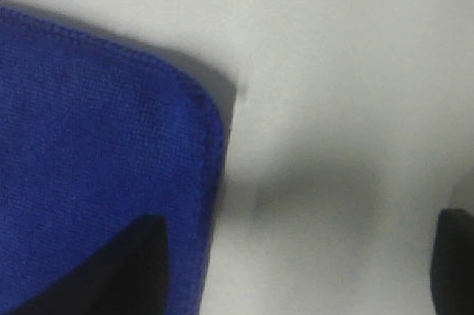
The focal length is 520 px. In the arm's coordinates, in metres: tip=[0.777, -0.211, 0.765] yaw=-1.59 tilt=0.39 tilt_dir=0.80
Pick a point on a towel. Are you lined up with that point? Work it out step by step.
Towel: pixel (66, 174)
Where the gripper would land: (312, 231)
Offset right in the picture ≈ -0.069 m
Offset up in the picture ≈ 0.011 m
Picture right, in the arm's axes = (cos(yaw), sin(yaw)) = (cos(-1.59), sin(-1.59)) = (-0.019, -1.000)
Picture up, in the arm's axes = (-sin(yaw), cos(yaw)) = (1.000, -0.019)
Move = offset right × picture right + offset up × picture up = -0.069 × (-0.019, -1.000) + 0.011 × (1.000, -0.019) = (0.012, 0.069) m
Goal = tip + move = (0.777, -0.211) + (0.012, 0.069) = (0.789, -0.142) m
Distance to move = √(0.012² + 0.069²) = 0.070 m
Lined up (within 0.02 m)? 0.070 ≥ 0.02, so no
